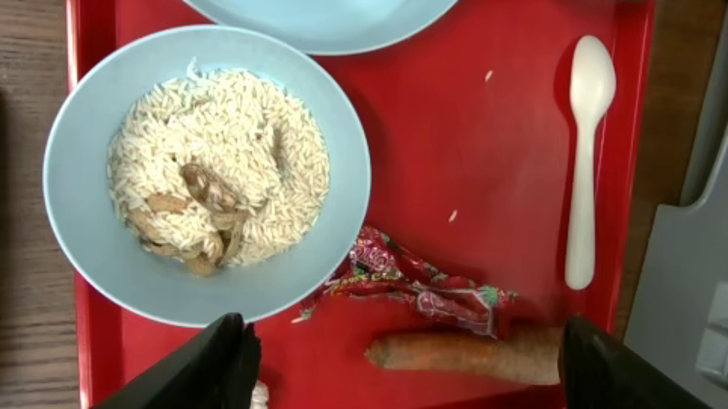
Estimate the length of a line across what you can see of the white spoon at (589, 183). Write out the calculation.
Actual span ≈ 15.5 cm
Edges: (587, 284), (594, 37)
Span in pixels = √((594 − 587)² + (284 − 37)²) = 247 px
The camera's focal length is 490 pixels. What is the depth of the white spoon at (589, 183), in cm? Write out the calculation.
Distance from the camera = focal length × actual span ÷ span in pixels = 490 × 15.5 ÷ 247 = 30.7 cm
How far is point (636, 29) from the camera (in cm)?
29.6
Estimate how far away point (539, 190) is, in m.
0.300
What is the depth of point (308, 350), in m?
0.263
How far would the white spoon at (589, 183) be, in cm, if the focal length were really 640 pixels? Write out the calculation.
Distance from the camera = focal length × actual span ÷ span in pixels = 640 × 15.5 ÷ 247 = 40.2 cm
